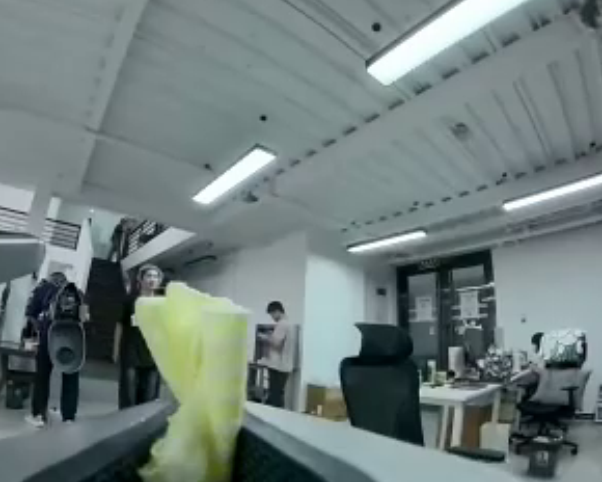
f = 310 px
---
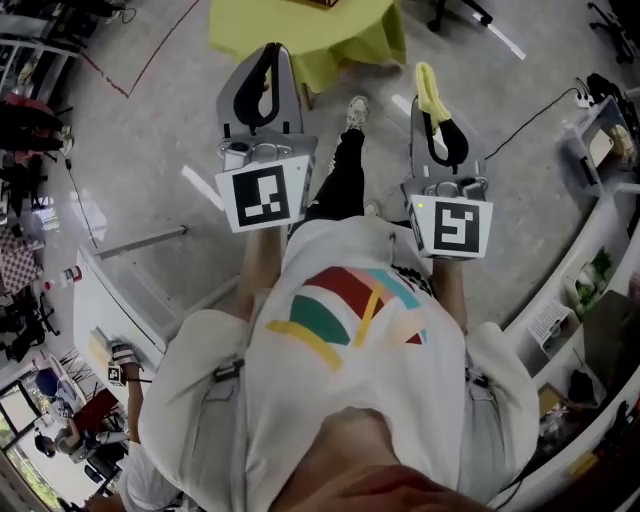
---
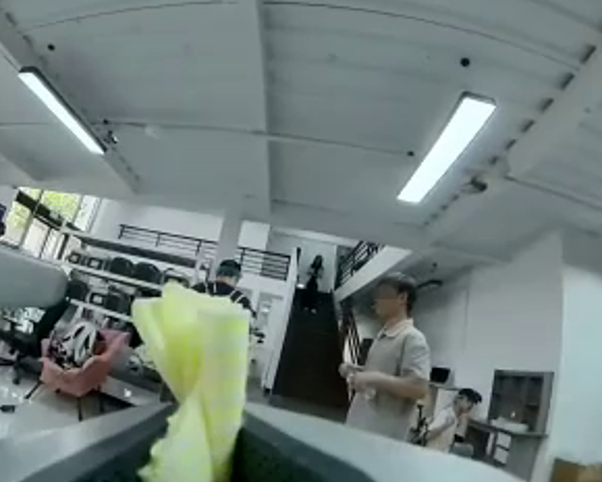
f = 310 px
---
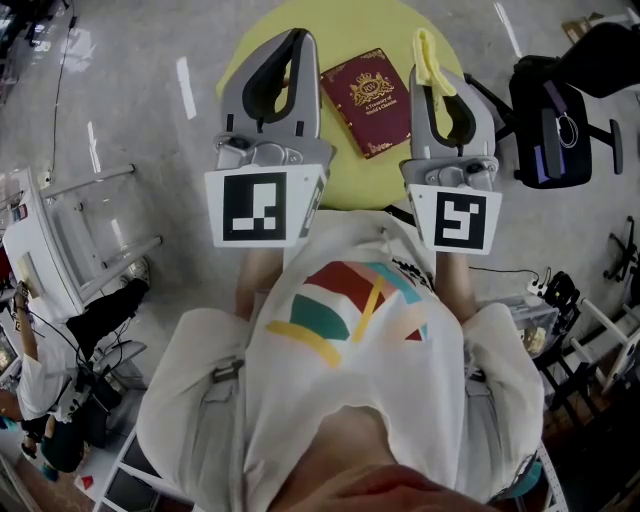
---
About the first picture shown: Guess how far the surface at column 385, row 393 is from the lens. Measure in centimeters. 126cm
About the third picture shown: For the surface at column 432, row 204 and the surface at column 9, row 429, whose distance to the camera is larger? the surface at column 432, row 204
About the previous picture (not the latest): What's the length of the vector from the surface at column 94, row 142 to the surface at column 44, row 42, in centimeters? 99cm
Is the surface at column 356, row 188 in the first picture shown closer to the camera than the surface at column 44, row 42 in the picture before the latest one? nope
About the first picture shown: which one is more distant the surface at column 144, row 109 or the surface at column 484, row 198 the surface at column 484, row 198
